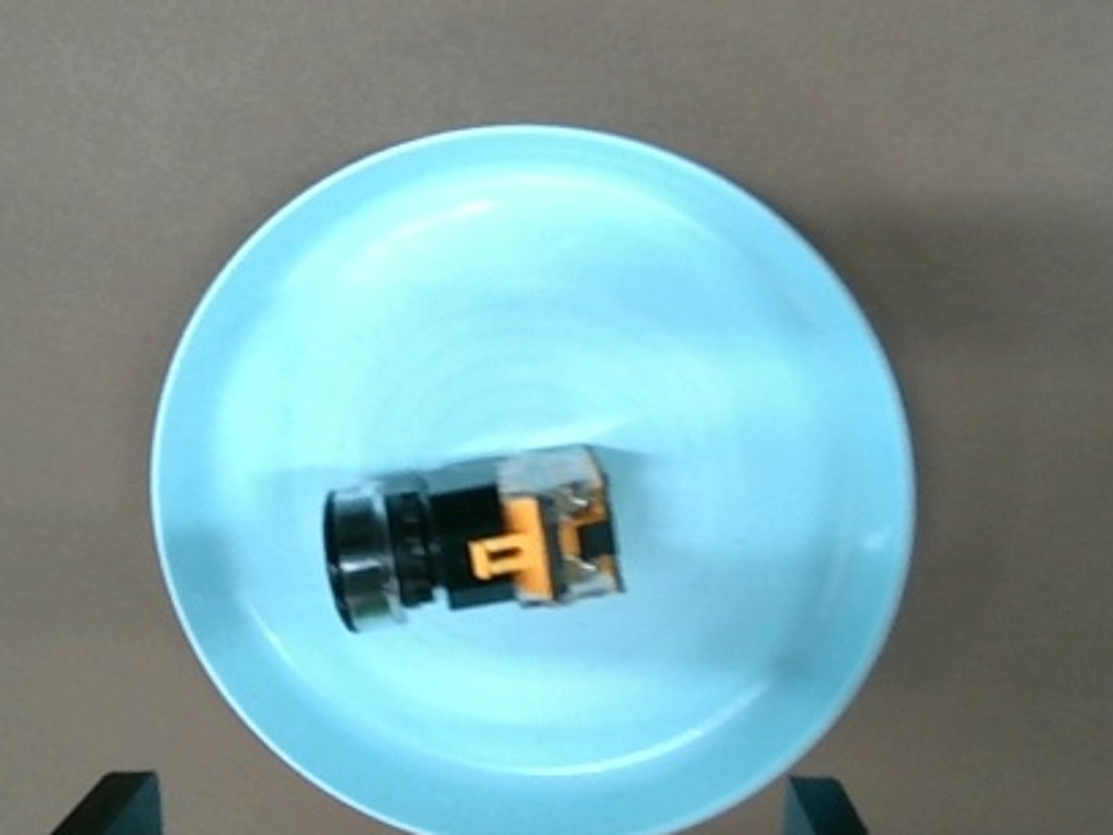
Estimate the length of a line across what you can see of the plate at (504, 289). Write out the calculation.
Real span ≈ 18.6 cm
Edges: (153, 490), (912, 490)
Span in pixels = 912 - 153 = 759 px
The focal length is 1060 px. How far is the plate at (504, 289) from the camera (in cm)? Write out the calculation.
Depth = focal length · real span / span in pixels = 1060 · 18.6 / 759 = 26.0 cm
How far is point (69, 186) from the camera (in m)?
0.267
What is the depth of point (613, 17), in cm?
24.8
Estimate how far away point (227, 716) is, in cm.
29.9
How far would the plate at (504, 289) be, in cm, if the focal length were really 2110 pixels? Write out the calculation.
Depth = focal length · real span / span in pixels = 2110 · 18.6 / 759 = 51.7 cm
